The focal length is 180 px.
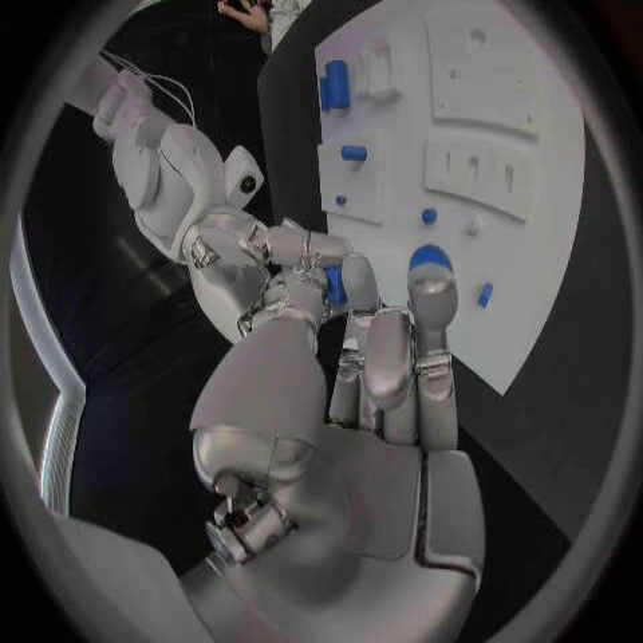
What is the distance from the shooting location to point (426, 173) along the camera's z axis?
0.16m

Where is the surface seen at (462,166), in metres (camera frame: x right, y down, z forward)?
(0.137, -0.122, 0.123)

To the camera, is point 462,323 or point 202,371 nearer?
point 462,323

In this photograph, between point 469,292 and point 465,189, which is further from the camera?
point 469,292

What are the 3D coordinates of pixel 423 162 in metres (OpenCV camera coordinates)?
(0.114, -0.145, 0.159)

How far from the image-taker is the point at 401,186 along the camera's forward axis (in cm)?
19.7

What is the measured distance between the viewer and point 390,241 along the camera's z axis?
247 millimetres

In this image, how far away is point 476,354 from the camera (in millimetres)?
184

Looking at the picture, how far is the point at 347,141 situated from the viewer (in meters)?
0.22

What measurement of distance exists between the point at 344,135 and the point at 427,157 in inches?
5.75

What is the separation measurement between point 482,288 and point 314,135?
0.36 metres

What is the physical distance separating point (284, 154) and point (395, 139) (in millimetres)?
346

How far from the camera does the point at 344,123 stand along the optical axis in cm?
22.0

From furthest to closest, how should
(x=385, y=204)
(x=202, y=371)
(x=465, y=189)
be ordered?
1. (x=202, y=371)
2. (x=385, y=204)
3. (x=465, y=189)

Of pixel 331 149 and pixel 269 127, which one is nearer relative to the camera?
pixel 331 149

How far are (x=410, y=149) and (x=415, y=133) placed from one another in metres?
0.02

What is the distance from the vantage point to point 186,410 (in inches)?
22.26

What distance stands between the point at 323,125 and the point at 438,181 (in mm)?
226

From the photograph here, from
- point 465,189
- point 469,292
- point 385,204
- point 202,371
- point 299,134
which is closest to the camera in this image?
point 465,189

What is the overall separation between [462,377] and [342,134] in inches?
13.80

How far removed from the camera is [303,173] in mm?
367

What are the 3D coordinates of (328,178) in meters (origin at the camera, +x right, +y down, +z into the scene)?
(0.009, -0.202, 0.285)

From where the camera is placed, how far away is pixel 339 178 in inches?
10.40
